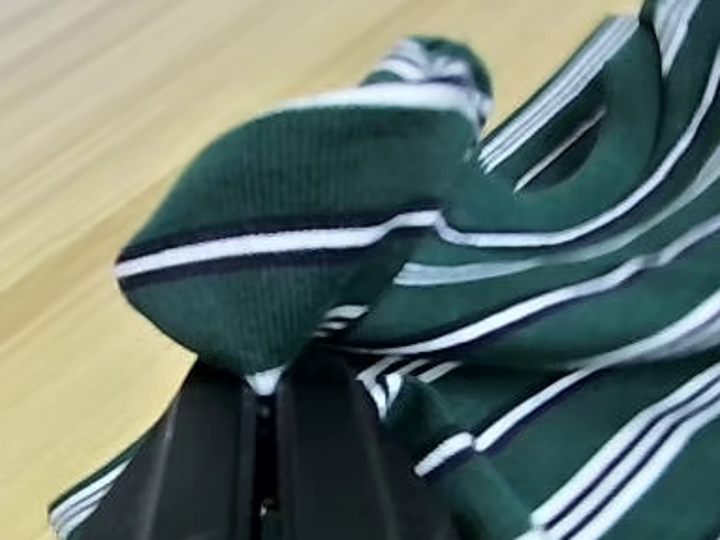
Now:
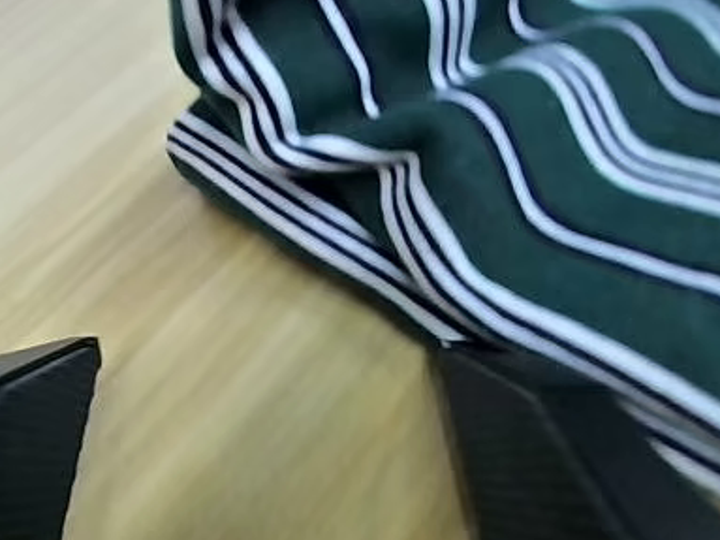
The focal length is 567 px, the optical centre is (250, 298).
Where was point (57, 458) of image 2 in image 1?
on the gripper
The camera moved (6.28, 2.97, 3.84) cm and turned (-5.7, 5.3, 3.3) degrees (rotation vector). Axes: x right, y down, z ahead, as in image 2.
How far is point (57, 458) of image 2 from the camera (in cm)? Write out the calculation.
Match in image 1: it moves with the camera, so can't triangulate
Depth by eye ≈ 8.4 cm
